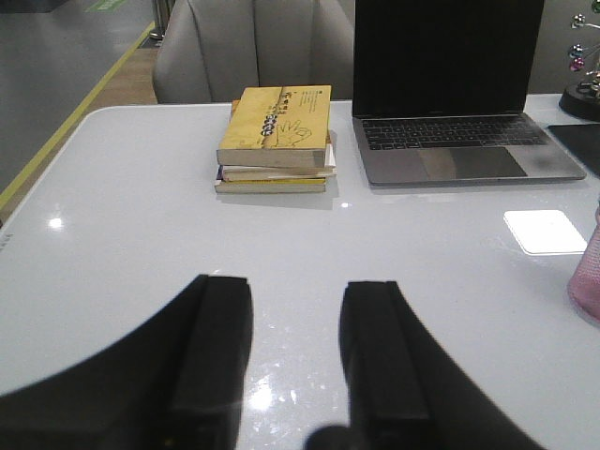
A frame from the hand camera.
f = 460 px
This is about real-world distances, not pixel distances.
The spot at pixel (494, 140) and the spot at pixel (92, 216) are 60.2 centimetres apart.
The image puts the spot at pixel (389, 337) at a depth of 9.1 centimetres.
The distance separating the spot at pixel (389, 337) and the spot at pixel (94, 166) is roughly 70.2 centimetres.
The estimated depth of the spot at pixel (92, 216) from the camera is 60.2 centimetres.
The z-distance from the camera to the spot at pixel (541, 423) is 37.2 centimetres.
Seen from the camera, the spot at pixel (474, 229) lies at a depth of 56.9 centimetres.
